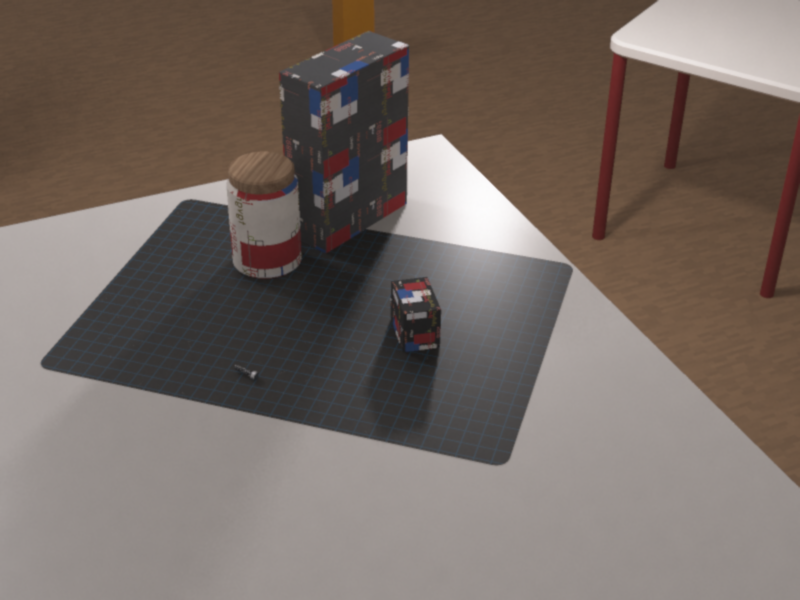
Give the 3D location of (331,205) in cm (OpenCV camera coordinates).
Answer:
(-7.9, -11.0, 139.8)

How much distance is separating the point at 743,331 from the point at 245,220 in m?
1.33

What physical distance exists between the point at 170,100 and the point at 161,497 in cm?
219.8

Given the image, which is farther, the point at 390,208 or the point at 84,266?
the point at 390,208

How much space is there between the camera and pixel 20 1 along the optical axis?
3.69m

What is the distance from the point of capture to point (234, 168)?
133.2cm

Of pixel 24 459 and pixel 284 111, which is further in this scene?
pixel 284 111

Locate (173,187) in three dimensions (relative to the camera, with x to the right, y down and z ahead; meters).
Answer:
(-0.523, -0.260, 2.785)

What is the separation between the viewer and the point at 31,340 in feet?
4.22

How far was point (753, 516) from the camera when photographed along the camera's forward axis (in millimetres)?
1085

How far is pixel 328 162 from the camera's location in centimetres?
136.2

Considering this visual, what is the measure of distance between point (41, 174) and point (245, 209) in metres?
1.66

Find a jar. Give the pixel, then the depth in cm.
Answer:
(264, 215), 132.6 cm

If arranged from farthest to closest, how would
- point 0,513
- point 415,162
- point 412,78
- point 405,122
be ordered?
point 412,78 → point 415,162 → point 405,122 → point 0,513

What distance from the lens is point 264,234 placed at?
1.34 m

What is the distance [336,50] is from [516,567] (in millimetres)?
644

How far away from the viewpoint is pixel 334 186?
54.65 inches

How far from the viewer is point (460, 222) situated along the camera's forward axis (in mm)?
1486
